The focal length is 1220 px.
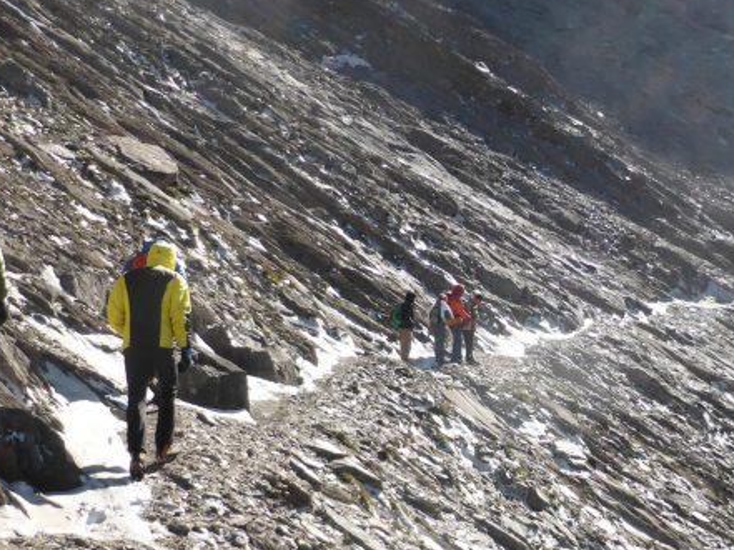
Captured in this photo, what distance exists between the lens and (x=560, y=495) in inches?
687

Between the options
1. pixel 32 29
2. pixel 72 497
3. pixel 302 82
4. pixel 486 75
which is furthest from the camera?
pixel 486 75

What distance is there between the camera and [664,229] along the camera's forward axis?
4435 centimetres

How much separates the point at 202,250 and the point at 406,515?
9.05 meters

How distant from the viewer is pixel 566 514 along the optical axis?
1681 centimetres

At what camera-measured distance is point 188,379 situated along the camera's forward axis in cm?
1467

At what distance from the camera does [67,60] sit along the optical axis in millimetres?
29146

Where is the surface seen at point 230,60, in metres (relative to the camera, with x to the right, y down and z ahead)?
(-4.02, -6.41, 38.66)

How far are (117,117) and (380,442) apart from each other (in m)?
13.9

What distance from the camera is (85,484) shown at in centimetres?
1043

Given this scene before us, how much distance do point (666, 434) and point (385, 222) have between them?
9.79 m

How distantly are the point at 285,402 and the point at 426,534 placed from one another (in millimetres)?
3588

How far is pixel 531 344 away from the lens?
2822 centimetres

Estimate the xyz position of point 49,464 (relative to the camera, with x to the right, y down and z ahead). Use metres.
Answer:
(-2.52, 1.53, 10.16)

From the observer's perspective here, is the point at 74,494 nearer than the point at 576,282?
Yes

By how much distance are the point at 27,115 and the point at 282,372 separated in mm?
8336

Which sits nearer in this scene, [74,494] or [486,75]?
[74,494]

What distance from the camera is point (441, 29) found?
55.6m

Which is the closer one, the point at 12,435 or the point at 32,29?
the point at 12,435

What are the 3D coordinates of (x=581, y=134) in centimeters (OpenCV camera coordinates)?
(886, -581, 5039)

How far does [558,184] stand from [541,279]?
39.8 ft

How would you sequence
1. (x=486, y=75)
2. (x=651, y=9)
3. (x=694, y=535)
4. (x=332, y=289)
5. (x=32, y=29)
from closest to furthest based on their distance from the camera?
(x=694, y=535) < (x=332, y=289) < (x=32, y=29) < (x=486, y=75) < (x=651, y=9)

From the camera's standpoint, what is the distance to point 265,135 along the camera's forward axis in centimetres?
3335
